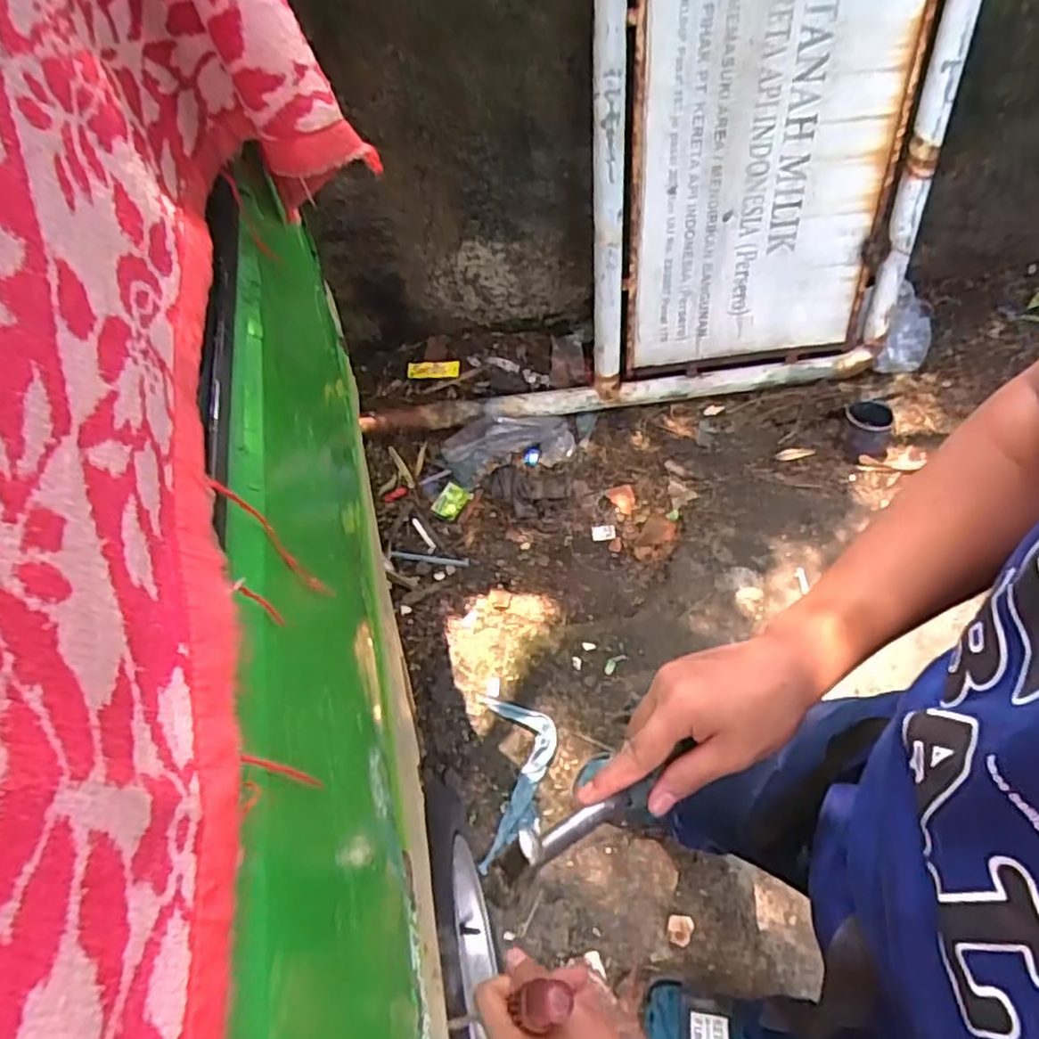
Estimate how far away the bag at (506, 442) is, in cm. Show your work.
Edges: (443, 461), (596, 420)
True span ≈ 36.2 cm
Span in pixels = √((596 − 443)² + (461 − 420)²) = 158 px
Focal length ≈ 710 px
Distance = focal length × true span / span in pixels = 710 × 36.2 / 158 = 162.7 cm
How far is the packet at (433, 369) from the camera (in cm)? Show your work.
Edges: (406, 371), (460, 369)
True span ≈ 13.3 cm
Span in pixels = √((460 − 406)² + (371 − 369)²) = 54 px
Distance = focal length × true span / span in pixels = 710 × 13.3 / 54 = 174.9 cm
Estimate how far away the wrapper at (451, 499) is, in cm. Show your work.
Edges: (462, 487), (439, 517)
True span ≈ 8.6 cm
Span in pixels = √((462 − 439)² + (517 − 487)²) = 38 px
Distance = focal length × true span / span in pixels = 710 × 8.6 / 38 = 160.7 cm
